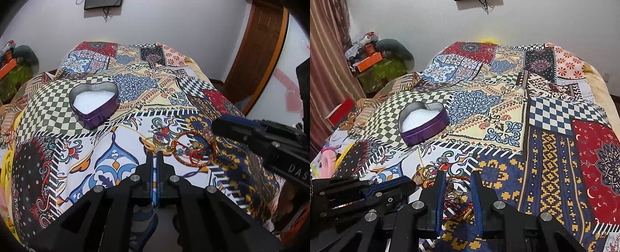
> What's the distance from my viewpoint to the patchwork bed cover at (560, 147) in centimetres?
19.9
> What's the camera-distance offset of the surface at (433, 143) beyond the surface at (413, 190) in centimetres?
6.9
> How far is the surface at (496, 203) from where the picture was taken in centimetres?
7.5
> Need depth of the surface at (401, 244) from the camera. Measure in centimetres.
4.5
